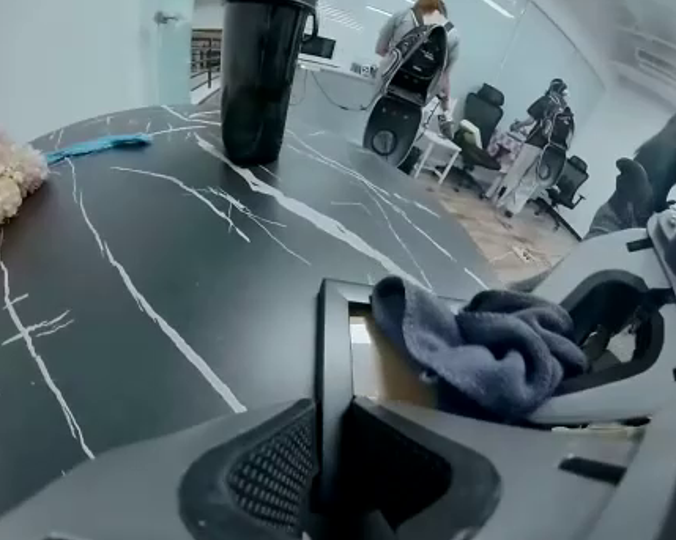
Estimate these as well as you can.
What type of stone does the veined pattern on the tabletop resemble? Marble
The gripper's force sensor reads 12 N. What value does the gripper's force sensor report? The gripper's force sensor reports 12 N.
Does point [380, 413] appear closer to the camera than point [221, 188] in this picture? Yes.
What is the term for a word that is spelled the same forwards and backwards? Such a word is called a palindrome.
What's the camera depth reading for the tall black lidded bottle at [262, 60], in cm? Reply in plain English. The tall black lidded bottle at [262, 60] lies at roughly 16.7 centimetres from the camera.
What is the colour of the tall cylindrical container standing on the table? Black
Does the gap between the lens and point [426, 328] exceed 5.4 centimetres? Yes.
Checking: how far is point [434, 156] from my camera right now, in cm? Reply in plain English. The distance between the lens and point [434, 156] is 226.5 centimetres.
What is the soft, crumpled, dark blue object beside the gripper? It is a bunched piece of cloth.
